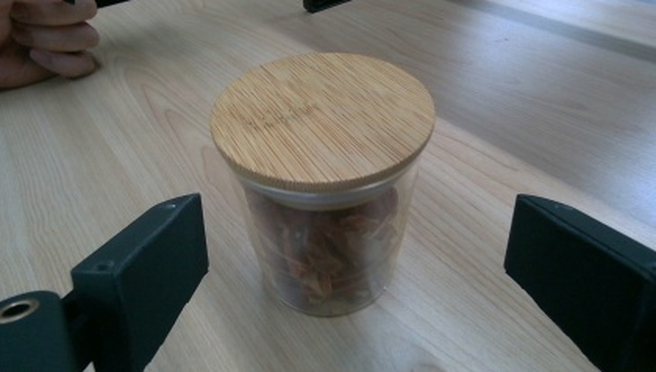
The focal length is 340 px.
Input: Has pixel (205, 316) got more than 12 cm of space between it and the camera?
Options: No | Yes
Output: Yes
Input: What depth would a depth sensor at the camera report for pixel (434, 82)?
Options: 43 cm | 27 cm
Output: 27 cm
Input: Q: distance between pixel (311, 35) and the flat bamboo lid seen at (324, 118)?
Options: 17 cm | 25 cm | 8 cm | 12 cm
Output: 25 cm
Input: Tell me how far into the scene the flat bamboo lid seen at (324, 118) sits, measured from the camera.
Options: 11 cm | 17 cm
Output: 11 cm
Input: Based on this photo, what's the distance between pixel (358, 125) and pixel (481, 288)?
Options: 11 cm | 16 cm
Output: 11 cm
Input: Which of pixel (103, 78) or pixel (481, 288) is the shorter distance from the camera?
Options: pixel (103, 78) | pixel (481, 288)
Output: pixel (481, 288)
